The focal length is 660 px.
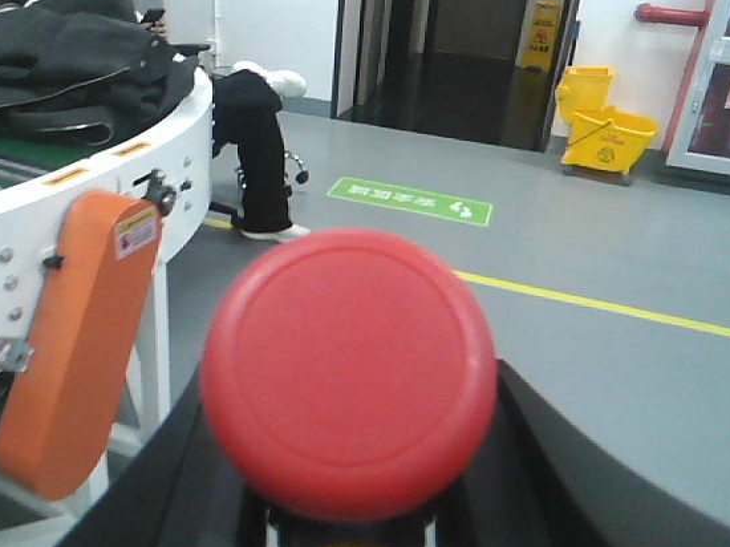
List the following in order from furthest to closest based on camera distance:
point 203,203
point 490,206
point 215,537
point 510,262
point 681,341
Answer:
point 490,206 > point 510,262 > point 681,341 > point 203,203 > point 215,537

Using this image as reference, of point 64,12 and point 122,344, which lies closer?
point 122,344

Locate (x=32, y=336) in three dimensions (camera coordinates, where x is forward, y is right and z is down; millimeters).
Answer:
(906, -457, 86)

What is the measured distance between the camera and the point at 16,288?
87.8cm

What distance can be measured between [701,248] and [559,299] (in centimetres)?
94.6

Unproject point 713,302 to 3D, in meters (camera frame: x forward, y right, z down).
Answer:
(2.528, 1.308, 0.104)

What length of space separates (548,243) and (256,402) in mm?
2876

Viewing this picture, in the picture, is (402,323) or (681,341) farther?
(681,341)

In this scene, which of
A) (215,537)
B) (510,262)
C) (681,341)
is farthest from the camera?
(510,262)

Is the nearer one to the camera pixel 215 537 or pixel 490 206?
pixel 215 537

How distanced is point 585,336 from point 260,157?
4.390 feet

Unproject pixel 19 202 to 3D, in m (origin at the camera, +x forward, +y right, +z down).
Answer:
(0.852, -0.452, -0.093)

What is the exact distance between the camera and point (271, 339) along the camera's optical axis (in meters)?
0.086

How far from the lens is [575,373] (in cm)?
204.5

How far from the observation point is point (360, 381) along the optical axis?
0.084m

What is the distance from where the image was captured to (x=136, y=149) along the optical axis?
3.471 ft

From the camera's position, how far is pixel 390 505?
8.1cm

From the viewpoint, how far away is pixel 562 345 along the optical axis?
2.174 metres

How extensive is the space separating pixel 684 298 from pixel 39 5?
2.325 meters

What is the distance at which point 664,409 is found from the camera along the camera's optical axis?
1941mm

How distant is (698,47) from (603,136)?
2.038 ft

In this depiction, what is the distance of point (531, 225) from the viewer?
9.868ft

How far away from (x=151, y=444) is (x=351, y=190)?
3.127m
